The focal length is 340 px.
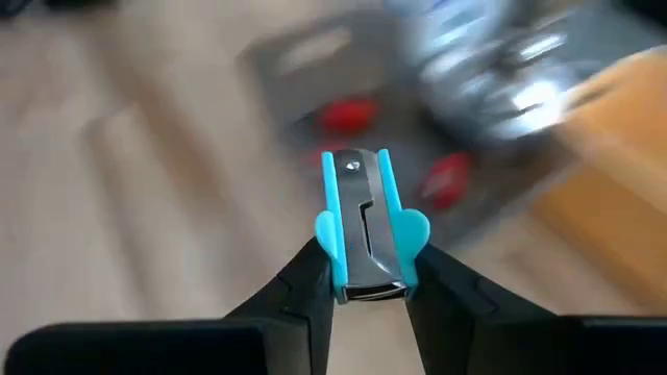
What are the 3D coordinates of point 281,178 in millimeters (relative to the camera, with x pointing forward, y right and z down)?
(277, -48, -8)

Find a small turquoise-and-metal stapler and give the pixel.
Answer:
(359, 218)

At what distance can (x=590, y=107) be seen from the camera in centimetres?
25.8

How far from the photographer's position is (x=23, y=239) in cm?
23.9

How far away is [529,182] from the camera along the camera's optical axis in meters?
0.244

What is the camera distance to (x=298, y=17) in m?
0.418

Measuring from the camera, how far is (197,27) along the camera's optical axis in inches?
15.62

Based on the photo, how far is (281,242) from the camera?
24.5 cm

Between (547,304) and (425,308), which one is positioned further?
(547,304)

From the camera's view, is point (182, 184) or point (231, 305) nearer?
point (231, 305)

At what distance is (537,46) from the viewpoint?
0.249 m

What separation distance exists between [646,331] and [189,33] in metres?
0.455

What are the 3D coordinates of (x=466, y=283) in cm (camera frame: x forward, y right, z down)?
(7.0, 2.6, 2.0)

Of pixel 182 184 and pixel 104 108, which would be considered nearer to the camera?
pixel 182 184

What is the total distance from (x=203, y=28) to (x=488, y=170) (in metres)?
0.355

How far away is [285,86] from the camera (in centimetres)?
34.1

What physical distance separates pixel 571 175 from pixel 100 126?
1.249 feet

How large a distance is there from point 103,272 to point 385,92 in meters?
0.279
